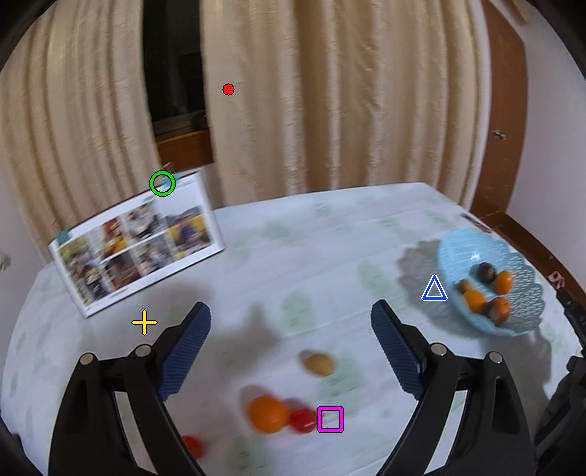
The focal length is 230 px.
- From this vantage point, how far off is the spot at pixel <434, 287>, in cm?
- 28.5 cm.
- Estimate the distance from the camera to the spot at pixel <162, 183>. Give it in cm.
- 30.1 cm.
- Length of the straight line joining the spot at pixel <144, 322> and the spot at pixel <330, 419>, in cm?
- 27.0 cm.
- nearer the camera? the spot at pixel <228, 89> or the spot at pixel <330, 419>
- The spot at pixel <330, 419>.
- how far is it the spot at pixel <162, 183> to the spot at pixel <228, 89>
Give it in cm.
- 38.4 cm.
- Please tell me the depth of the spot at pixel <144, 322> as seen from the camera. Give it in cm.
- 25.9 cm.
